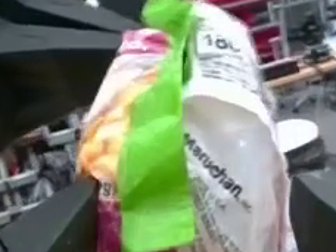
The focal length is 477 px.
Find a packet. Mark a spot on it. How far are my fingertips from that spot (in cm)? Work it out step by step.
Where the fingertips would meet: pixel (196, 196), depth ≈ 10.9 cm
Packet: pixel (189, 177), depth ≈ 9.6 cm
Forward = object depth − fingertip depth = 9.6 − 10.9 = -1.3 cm
Right of the fingertips ≈ -0.3 cm
Down from the fingertips ≈ -0.6 cm
Total distance = √(forward² + right² + down²) = √((-1.3)² + (-0.3)² + (-0.6)²) = 1.5 cm
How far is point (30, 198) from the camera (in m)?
2.275
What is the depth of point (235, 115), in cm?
10.0
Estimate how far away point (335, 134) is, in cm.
357.8
